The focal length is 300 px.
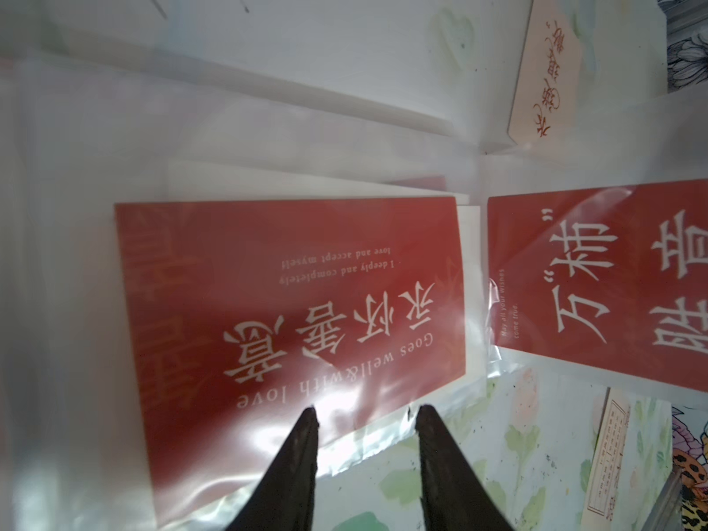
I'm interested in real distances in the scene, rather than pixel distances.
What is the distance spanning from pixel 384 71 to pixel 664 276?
16.1 centimetres

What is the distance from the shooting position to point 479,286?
183 mm

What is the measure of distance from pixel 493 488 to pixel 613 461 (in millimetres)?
246

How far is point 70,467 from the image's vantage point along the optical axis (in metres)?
0.096

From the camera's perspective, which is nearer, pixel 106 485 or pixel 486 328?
pixel 106 485

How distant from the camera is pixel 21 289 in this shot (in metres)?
0.091

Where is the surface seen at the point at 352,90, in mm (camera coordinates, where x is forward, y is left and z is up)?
(144, 0, 80)

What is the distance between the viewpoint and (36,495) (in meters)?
0.094

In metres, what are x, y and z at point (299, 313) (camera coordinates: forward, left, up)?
(0.117, 0.021, -0.017)

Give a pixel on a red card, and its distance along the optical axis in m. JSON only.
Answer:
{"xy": [292, 294], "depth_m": 0.116}

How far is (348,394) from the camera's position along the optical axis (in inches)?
5.12

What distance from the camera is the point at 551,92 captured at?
0.247m

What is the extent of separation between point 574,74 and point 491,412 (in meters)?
0.300

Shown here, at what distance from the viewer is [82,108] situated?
3.76 inches

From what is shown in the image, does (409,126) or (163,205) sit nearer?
(163,205)

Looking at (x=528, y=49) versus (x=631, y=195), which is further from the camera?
(x=528, y=49)

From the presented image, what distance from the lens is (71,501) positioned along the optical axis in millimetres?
96

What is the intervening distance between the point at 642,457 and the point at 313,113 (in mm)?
589
